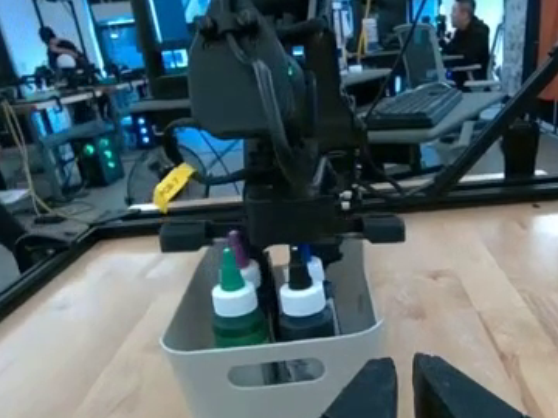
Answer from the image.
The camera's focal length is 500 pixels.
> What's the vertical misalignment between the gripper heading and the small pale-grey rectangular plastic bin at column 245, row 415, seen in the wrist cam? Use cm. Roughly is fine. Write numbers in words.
thirteen centimetres down
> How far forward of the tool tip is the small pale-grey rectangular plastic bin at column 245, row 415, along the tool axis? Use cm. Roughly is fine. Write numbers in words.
sixteen centimetres
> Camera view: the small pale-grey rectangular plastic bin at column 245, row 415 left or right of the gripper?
left
